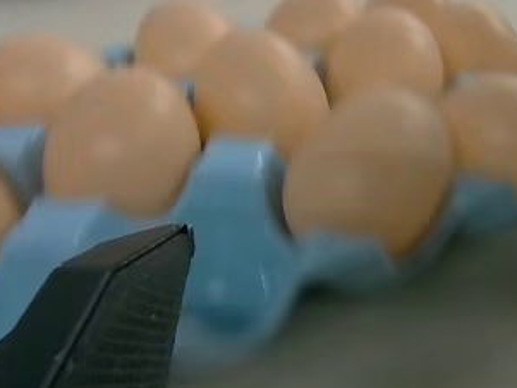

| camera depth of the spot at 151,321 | 8.8 cm |
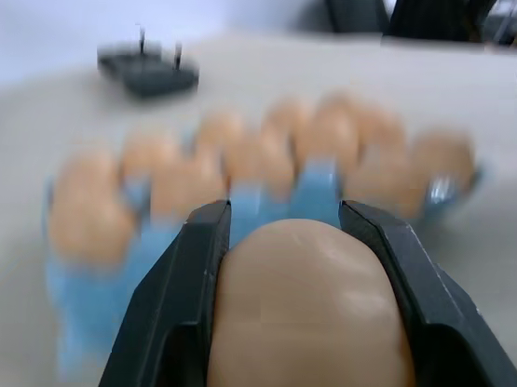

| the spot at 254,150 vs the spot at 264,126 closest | The spot at 254,150 |
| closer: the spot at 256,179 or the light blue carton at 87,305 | The light blue carton at 87,305 |
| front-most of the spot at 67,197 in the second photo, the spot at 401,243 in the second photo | The spot at 401,243 in the second photo |
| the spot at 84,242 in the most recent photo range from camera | 16.4 cm |
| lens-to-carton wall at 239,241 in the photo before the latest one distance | 16.1 cm |
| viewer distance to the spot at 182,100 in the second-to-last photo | 19.2 cm |
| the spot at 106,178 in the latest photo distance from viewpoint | 20.7 cm |
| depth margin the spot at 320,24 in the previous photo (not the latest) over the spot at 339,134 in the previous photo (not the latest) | 7.5 cm |
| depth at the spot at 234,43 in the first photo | 20.2 cm |
